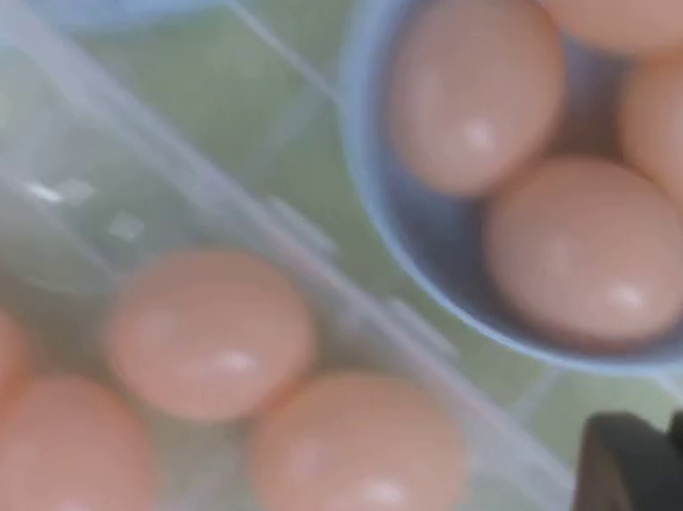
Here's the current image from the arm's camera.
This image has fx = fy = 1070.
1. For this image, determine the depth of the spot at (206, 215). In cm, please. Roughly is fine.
32 centimetres
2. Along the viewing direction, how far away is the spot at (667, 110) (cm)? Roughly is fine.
28 centimetres
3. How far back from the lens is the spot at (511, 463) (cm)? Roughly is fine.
30 centimetres
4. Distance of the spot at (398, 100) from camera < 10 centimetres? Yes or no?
no
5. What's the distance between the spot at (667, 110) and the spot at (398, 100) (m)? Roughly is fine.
0.07 metres
